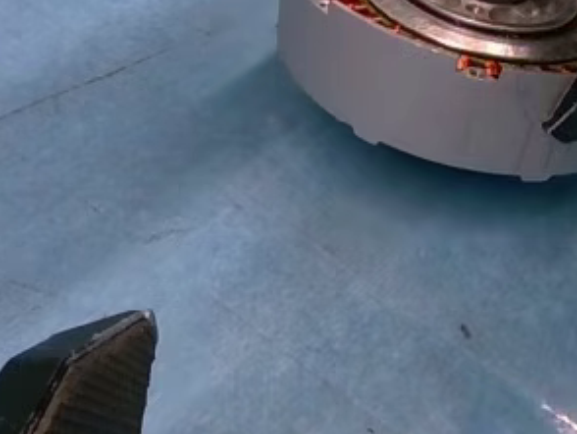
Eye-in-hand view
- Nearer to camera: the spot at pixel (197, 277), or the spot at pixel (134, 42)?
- From the camera's viewpoint, the closer of the spot at pixel (197, 277) and the spot at pixel (134, 42) is the spot at pixel (197, 277).
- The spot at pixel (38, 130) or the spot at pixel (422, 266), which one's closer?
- Of the spot at pixel (38, 130) and the spot at pixel (422, 266), the one nearer the lens is the spot at pixel (422, 266).
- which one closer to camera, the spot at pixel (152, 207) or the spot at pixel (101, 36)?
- In this photo, of the spot at pixel (152, 207) and the spot at pixel (101, 36), the one closer to the camera is the spot at pixel (152, 207).
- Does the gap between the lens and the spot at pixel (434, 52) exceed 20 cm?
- Nope
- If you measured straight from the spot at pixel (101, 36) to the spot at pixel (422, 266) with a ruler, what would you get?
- A straight line from the spot at pixel (101, 36) to the spot at pixel (422, 266) would be 10.9 cm long.
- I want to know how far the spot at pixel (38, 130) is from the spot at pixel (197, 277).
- The spot at pixel (197, 277) lies at a distance from the spot at pixel (38, 130) of about 5.9 cm.
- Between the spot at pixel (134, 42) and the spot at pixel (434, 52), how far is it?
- The spot at pixel (434, 52) and the spot at pixel (134, 42) sit about 9.1 cm from each other.
